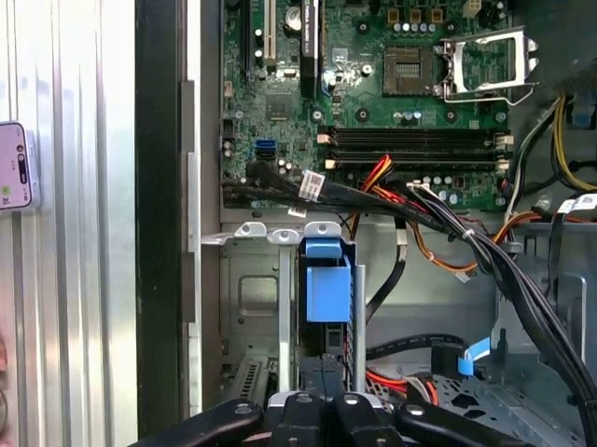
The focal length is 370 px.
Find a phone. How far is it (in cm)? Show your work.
Location: (20, 181)
Edges: (20, 123), (20, 209)
Apparent span = 209 - 123 = 86 px
Real span: about 7.6 cm
Distance from the camera = focal length * real span / apparent span = 370 * 7.6 / 86 = 32.7 cm
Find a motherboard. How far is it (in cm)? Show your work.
Location: (332, 79)
Edges: (222, 103), (507, 105)
Apparent span = sqrt((507 - 222)^2 + (105 - 103)^2) = 285 px
Real span: about 24.2 cm
Distance from the camera = focal length * real span / apparent span = 370 * 24.2 / 285 = 31.4 cm
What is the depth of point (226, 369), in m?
0.326
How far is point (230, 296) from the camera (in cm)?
32.9
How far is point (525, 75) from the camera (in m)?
0.288
